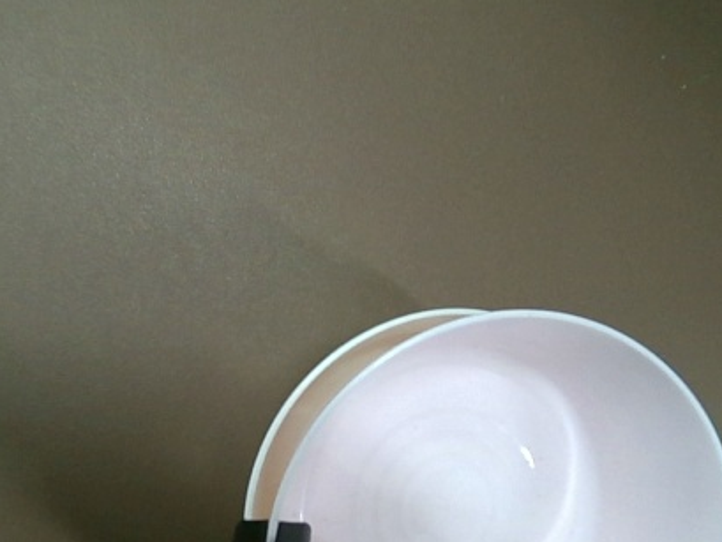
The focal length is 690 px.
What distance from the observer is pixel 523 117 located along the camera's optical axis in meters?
0.251

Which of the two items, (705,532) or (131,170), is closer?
(705,532)

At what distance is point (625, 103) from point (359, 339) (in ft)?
0.464

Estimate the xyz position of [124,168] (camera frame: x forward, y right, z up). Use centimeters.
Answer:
(21.2, -7.5, 3.2)

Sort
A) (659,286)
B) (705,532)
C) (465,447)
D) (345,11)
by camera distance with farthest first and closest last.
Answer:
(659,286) → (345,11) → (465,447) → (705,532)

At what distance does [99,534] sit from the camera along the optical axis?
204mm

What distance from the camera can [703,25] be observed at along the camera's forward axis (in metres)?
0.273

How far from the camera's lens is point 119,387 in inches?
8.19

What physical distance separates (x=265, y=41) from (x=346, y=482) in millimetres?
143

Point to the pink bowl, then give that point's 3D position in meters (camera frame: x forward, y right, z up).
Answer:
(521, 491), at (0.202, 0.047, -0.065)

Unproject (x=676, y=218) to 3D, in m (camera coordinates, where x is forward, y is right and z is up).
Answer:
(0.266, 0.118, 0.020)

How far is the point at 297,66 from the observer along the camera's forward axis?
22.9cm

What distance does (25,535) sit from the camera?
198mm

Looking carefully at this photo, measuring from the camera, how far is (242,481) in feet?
0.714

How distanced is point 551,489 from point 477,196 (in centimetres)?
10.1

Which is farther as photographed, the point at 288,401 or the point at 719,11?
the point at 719,11

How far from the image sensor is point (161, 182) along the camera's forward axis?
21.5 cm

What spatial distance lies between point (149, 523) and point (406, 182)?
0.140 m
